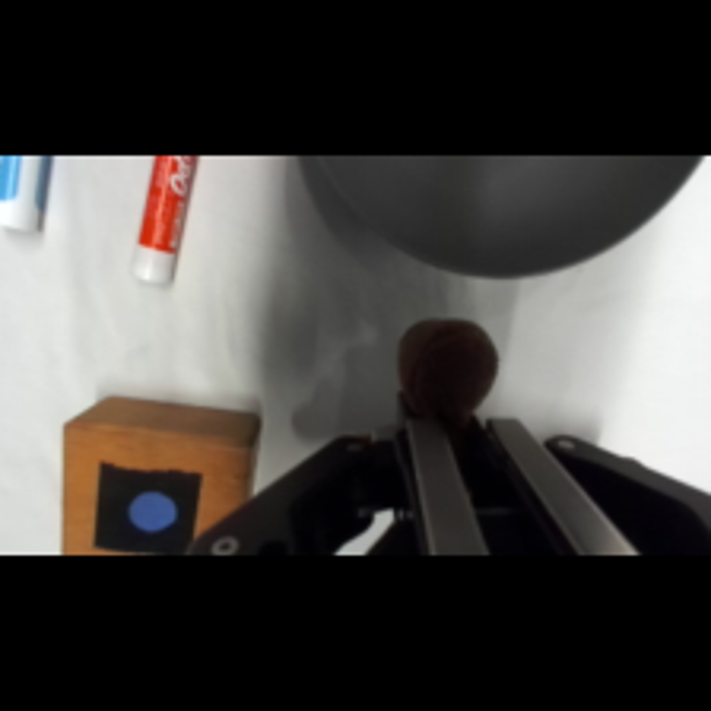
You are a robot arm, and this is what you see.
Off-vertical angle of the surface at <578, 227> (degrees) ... 26
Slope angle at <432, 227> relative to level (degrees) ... 54
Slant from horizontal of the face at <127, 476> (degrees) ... 1
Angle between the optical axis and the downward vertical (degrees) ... 14
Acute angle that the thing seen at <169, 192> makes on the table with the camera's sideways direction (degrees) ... 74
